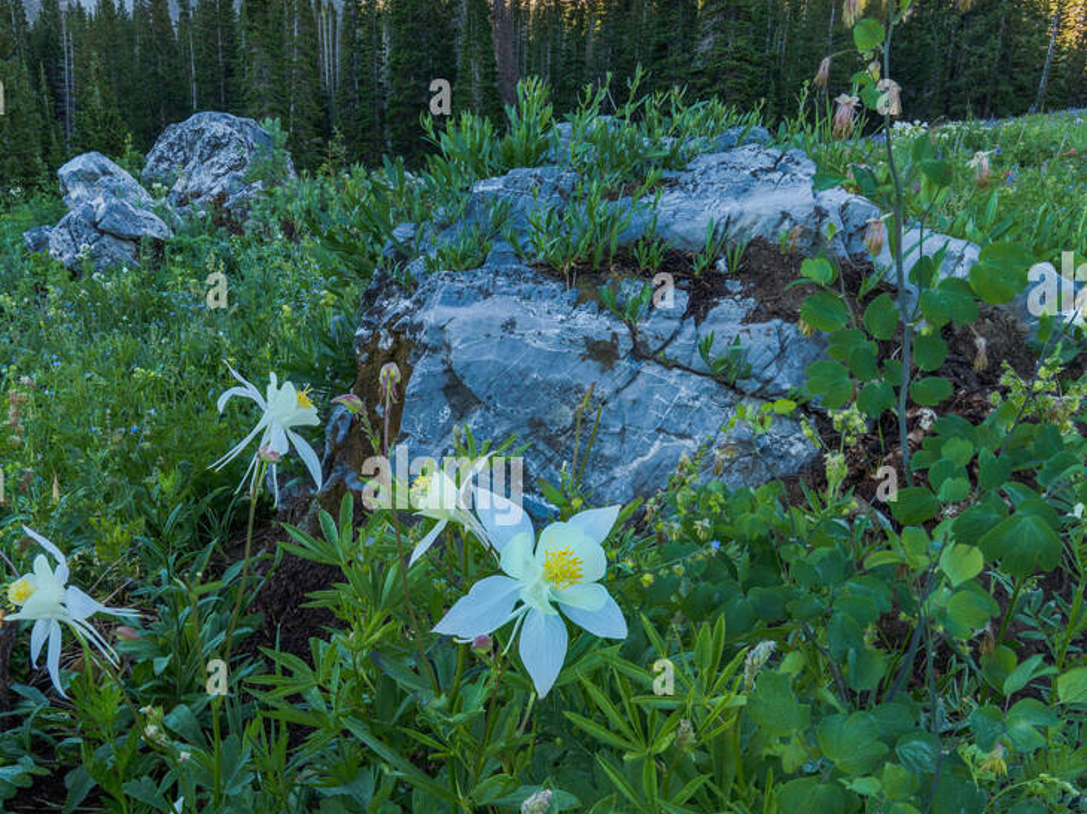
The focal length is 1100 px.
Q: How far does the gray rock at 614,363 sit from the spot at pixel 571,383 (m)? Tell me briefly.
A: Roughly 0.12 m.
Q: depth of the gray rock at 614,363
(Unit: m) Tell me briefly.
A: Around 2.45 m.
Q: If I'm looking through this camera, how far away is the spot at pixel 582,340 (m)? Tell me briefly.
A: 2.48 m or so.
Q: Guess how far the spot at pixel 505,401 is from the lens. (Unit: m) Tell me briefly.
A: Somewhere near 2.40 m.
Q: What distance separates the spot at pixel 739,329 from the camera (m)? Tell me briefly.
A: Around 2.51 m.
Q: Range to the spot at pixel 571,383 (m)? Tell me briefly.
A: About 2.42 m.
